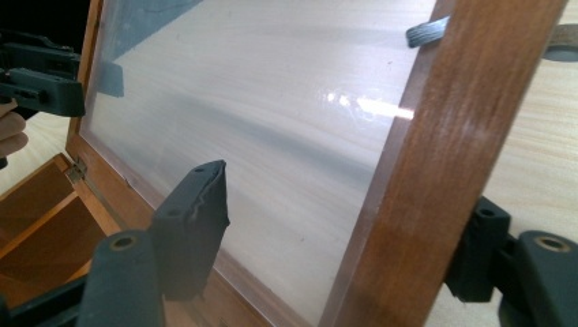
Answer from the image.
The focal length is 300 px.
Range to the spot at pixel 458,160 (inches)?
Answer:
Looks like 2.5 inches.
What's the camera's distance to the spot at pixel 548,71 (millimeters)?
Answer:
Close to 201 millimeters.
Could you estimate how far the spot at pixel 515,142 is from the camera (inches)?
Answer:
Close to 6.9 inches.
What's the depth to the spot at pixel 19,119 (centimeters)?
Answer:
That's 24.0 centimeters.
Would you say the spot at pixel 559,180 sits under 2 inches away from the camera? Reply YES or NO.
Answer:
NO
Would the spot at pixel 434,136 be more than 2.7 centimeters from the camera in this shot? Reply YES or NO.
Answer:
YES
